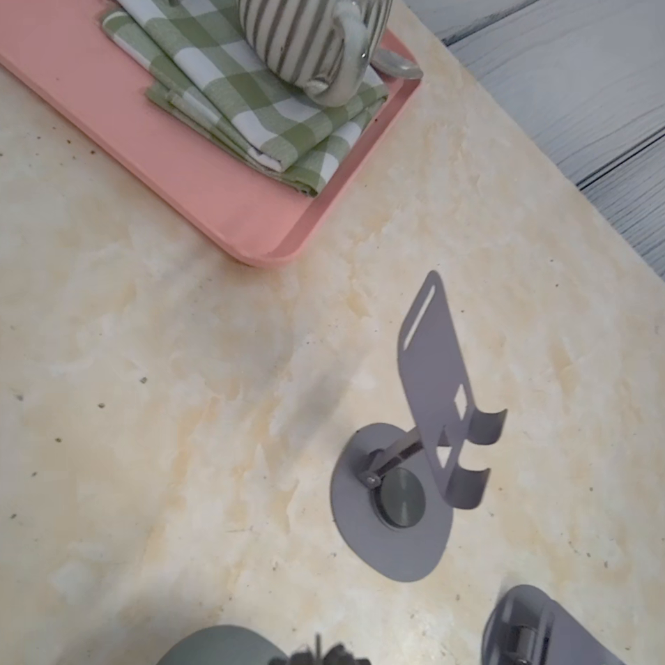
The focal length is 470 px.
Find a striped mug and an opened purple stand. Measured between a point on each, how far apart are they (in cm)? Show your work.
Striped mug: pixel (309, 16), depth ≈ 27.8 cm
Opened purple stand: pixel (434, 393), depth ≈ 19.4 cm
Gap in the image plane ≈ 21.8 cm
Depth gap = 27.8 - 19.4 = 8.4 cm
Distance = √(gap in the image plane² + depth gap²) = √(21.8² + 8.4²) = 23.4 cm
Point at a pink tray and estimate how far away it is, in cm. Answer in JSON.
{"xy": [57, 65], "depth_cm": 25.5}
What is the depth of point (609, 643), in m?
0.317
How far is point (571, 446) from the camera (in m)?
0.367
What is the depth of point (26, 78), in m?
0.241
